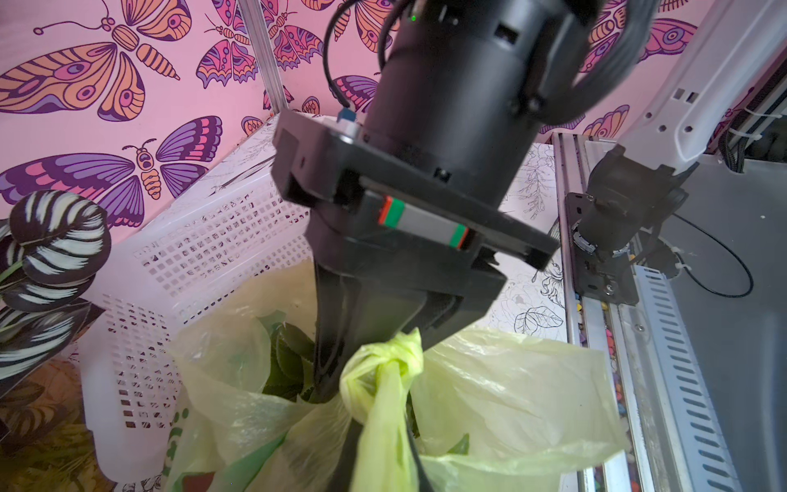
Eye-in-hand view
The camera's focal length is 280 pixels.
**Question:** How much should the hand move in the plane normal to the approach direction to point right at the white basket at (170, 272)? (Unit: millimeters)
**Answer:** It's 282 millimeters to the left and 115 millimeters down in the gripper's frame.

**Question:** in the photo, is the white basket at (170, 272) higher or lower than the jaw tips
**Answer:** In the photo, the white basket at (170, 272) appears higher than the jaw tips.

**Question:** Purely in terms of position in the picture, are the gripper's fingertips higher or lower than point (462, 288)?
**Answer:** In the picture, the gripper's fingertips appear lower than point (462, 288).

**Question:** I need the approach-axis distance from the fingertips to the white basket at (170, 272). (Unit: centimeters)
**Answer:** Around 25.2 centimeters forward.

